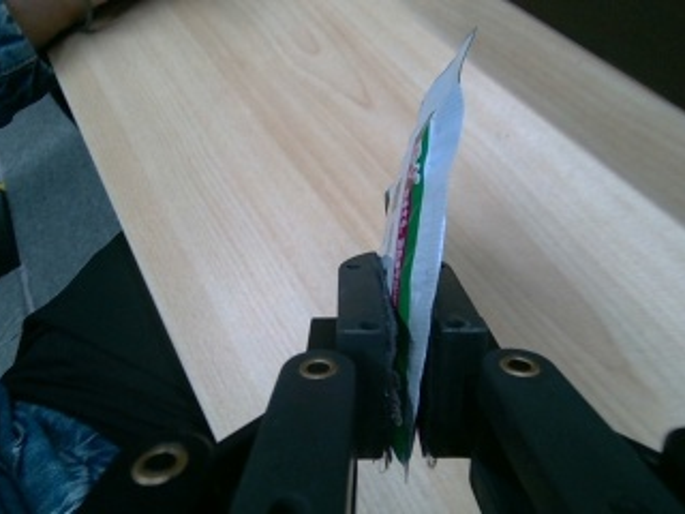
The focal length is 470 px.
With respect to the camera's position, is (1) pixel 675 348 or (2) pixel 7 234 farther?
(2) pixel 7 234

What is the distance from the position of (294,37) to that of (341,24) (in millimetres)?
25

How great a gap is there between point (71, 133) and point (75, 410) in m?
1.31

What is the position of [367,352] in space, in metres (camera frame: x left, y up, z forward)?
(-0.004, -0.016, 0.077)

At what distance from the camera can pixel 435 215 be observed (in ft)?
0.26

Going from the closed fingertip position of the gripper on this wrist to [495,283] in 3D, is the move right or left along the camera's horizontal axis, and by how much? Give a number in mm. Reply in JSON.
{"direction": "right", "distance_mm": 41}

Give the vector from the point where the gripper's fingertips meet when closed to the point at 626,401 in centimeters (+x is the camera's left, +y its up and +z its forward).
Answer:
(-7.1, -3.5, 2.0)

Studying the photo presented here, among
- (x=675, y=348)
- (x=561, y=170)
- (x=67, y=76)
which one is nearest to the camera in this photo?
(x=675, y=348)

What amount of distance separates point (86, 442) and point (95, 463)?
18mm

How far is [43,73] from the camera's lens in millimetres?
298

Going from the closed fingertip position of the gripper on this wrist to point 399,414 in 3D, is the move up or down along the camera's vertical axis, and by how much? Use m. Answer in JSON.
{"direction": "down", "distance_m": 0.021}

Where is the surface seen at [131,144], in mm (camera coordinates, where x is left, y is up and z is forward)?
(111, 59, 246)

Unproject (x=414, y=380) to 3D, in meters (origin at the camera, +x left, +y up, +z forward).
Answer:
(-0.012, -0.021, 0.079)

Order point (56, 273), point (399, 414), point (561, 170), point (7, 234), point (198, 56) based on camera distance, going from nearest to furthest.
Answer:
1. point (399, 414)
2. point (561, 170)
3. point (198, 56)
4. point (56, 273)
5. point (7, 234)

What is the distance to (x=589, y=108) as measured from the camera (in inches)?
6.78

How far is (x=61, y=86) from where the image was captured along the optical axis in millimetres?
290

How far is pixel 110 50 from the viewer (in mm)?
287

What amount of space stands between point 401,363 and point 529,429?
0.096 feet

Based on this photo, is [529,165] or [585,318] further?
[529,165]

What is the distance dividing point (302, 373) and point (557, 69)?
17.3cm

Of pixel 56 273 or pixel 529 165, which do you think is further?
pixel 56 273

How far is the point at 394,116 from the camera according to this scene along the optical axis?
0.653ft

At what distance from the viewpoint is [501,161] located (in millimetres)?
175

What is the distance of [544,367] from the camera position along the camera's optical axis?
0.227ft

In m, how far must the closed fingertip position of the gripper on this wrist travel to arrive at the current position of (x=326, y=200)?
0.09

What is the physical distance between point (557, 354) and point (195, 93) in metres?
0.21

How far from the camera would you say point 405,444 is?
0.08 m
